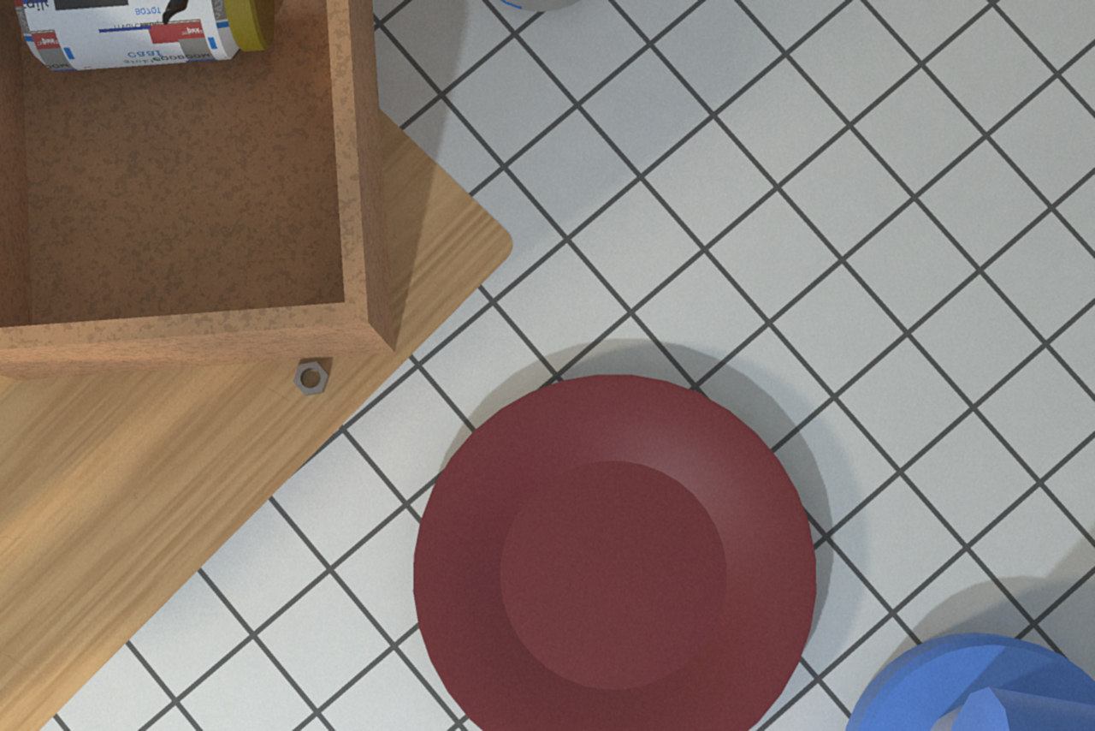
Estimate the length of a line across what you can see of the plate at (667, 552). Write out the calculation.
Physical span ≈ 20.5 cm
Opposite edges: (414, 552), (814, 552)
Apparent span = 814 - 414 = 400 px
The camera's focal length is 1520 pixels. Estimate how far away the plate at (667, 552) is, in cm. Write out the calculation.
Distance from the camera = focal length · physical span / apparent span = 1520 · 20.5 / 400 = 77.9 cm
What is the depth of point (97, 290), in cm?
80.7
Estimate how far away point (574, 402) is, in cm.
78.9
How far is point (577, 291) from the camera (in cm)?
81.0
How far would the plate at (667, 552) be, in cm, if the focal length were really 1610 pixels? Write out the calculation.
Distance from the camera = focal length · physical span / apparent span = 1610 · 20.5 / 400 = 82.5 cm
